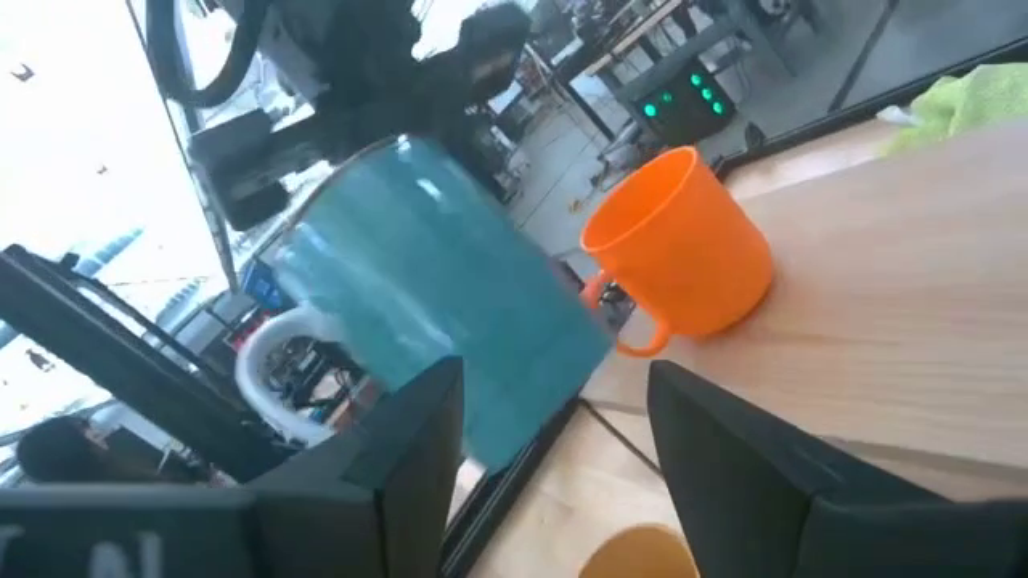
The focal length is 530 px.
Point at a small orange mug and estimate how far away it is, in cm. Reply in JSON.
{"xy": [672, 240], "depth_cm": 28.1}
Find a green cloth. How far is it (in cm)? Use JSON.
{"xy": [966, 103], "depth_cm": 45.5}
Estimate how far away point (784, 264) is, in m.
0.318
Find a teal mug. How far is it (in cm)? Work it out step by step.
Pixel: (420, 281)
Opposite edges: (292, 223), (522, 445)
Size in the image = √((522 − 292)² + (445 − 223)²) = 320 px
Actual size ≈ 11.6 cm
Distance from the camera = focal length × actual size ÷ size in the image = 530 × 11.6 ÷ 320 = 19.2 cm
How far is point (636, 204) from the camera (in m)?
0.351
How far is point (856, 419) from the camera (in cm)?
21.3
